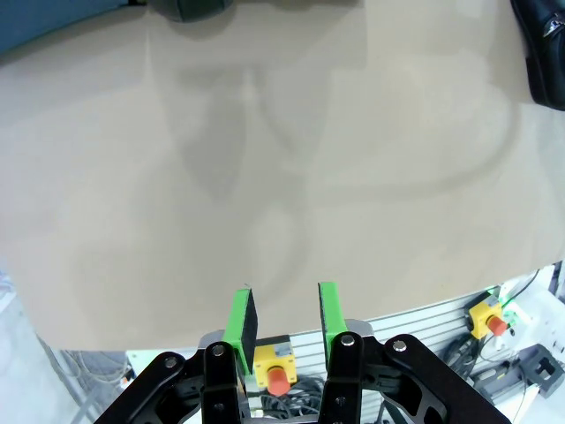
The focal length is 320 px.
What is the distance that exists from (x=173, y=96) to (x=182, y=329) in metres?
0.27

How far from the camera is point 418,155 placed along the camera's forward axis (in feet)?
1.14

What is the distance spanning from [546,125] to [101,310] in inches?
27.17

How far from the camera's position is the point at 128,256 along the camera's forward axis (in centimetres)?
32.9

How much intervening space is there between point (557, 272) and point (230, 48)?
3.273ft

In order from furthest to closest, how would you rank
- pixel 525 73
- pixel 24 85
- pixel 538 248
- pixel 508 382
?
pixel 508 382 → pixel 538 248 → pixel 525 73 → pixel 24 85

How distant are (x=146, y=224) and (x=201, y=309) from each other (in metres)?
0.12

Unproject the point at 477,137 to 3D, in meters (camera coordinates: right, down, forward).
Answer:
(0.248, -0.103, 0.352)

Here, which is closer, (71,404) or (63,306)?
(63,306)

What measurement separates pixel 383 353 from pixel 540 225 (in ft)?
1.74

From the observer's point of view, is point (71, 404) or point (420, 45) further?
point (71, 404)

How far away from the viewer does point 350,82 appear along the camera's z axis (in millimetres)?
307

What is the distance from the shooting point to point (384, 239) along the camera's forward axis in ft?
1.24

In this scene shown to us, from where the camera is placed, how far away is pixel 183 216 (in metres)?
0.33

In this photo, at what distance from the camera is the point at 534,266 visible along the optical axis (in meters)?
0.46

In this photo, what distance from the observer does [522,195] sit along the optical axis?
0.40m

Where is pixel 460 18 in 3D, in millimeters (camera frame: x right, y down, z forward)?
(215, -243, 296)

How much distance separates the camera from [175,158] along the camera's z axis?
304mm

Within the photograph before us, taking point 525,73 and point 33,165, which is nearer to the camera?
point 33,165

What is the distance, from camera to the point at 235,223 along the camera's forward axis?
33.8 centimetres

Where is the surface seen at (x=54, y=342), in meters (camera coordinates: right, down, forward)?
(-0.329, 0.179, 0.349)

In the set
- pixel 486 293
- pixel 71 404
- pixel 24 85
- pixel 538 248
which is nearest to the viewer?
pixel 24 85

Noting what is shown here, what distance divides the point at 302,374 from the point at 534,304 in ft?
1.91
